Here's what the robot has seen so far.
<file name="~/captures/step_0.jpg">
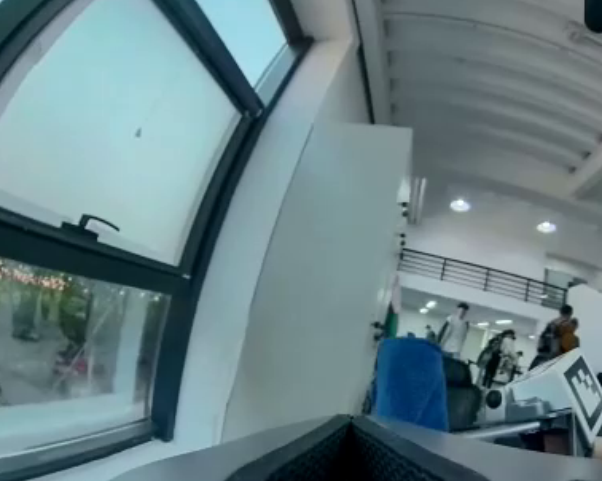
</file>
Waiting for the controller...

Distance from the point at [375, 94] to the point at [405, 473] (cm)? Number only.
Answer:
205.4
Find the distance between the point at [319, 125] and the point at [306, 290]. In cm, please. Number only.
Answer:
71.7
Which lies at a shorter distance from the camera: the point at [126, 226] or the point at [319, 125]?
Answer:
point at [126, 226]
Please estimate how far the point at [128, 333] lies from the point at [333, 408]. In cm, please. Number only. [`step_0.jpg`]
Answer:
85.3
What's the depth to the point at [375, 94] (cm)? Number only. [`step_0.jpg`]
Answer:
166.8
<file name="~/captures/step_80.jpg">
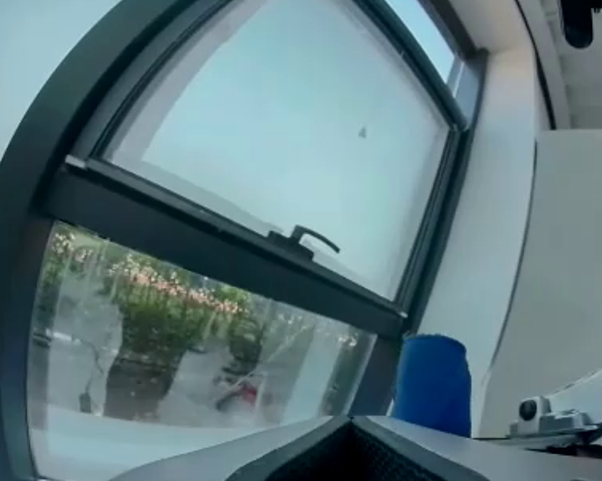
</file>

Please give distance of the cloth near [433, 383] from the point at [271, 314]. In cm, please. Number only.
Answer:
55.2
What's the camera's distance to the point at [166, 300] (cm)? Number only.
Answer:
49.4
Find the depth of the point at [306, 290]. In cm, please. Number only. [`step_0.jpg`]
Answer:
78.8
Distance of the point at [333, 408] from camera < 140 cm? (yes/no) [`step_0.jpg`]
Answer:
Yes.
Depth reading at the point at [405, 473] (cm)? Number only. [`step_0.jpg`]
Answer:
4.9
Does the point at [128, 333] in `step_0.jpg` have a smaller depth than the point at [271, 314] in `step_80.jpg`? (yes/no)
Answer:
No.
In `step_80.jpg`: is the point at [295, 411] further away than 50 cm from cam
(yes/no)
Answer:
Yes.
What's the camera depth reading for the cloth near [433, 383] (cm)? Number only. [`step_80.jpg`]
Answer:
10.0
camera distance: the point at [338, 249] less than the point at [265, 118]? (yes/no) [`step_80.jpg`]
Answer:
No.
